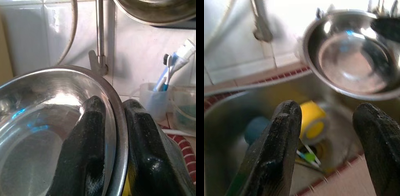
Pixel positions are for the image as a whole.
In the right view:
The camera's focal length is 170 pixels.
Question: the depth at the surface at (389,27)?
Answer: It's about 8 inches away.

Question: Estimate the distance that separates the yellow sponge seen at (310,123) and the surface at (357,93).
Answer: 9 inches or so.

Question: distance camera the yellow sponge seen at (310,123)
Answer: That's 17 inches.

Question: Seen from the camera, which is farther off, the surface at (373,51) or the surface at (257,53)?
Answer: Looks like the surface at (257,53).

Question: As seen in the photo, which lies farther from the camera: the surface at (360,56) or the surface at (357,93)?
Answer: I'd go with the surface at (360,56).

Question: What distance separates the surface at (277,15) from the camera?
Answer: Roughly 19 inches.

Question: Guess how far the surface at (217,81) is from the lens.
Answer: I'd say 19 inches.

